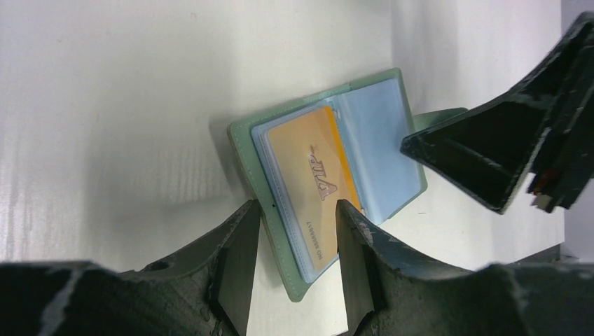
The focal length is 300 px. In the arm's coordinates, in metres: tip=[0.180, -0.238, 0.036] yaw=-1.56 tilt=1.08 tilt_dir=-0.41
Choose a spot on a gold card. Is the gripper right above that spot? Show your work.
Gold card: at (306, 143)
Going straight down, the gripper lands at: (280, 205)
Gap right in the picture ≈ 0.016 m
Gap up in the picture ≈ 0.035 m
Picture right, in the arm's axes = (cos(yaw), sin(yaw)) = (cos(-1.56), sin(-1.56)) = (0.011, -1.000)
Picture up, in the arm's axes = (-sin(yaw), cos(yaw)) = (1.000, 0.011)
Move = gap right * picture right + gap up * picture up = 0.016 * (0.011, -1.000) + 0.035 * (1.000, 0.011) = (0.035, -0.016) m
Target = tip + move = (0.180, -0.238) + (0.035, -0.016) = (0.215, -0.254) m
Length of the move = sqrt(0.035^2 + (-0.016)^2) = 0.038 m
Lined up (within 0.02 m)? 0.038 >= 0.02, so no
